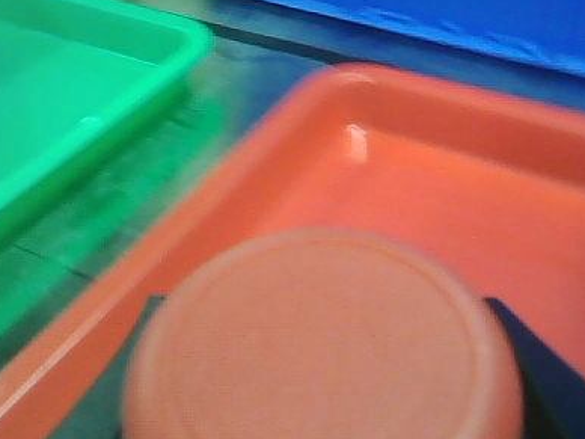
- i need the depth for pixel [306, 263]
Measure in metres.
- 0.094 metres
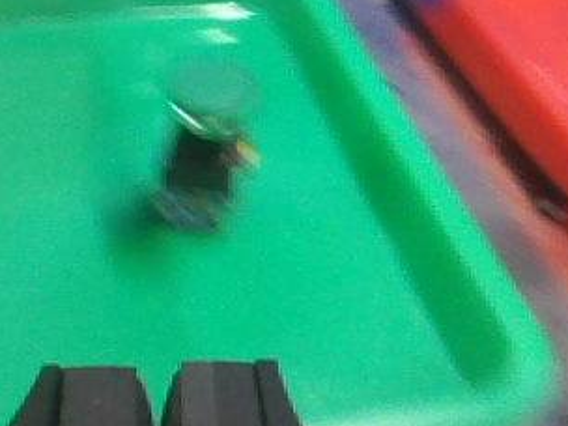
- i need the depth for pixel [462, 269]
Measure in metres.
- 0.394 metres
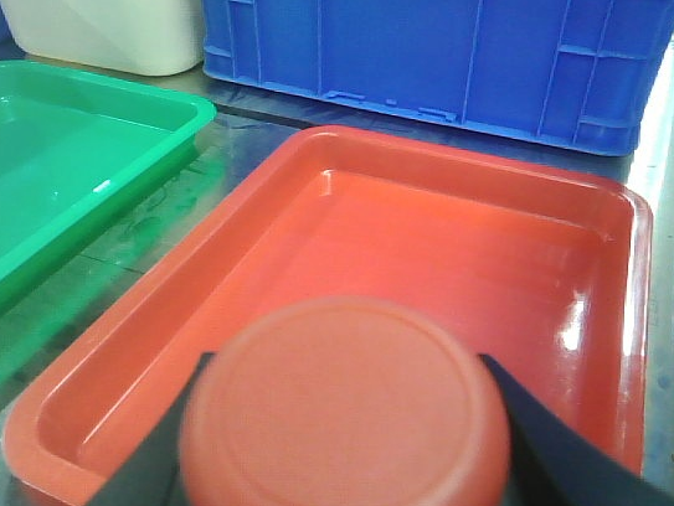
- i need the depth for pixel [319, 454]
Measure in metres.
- 0.076 metres
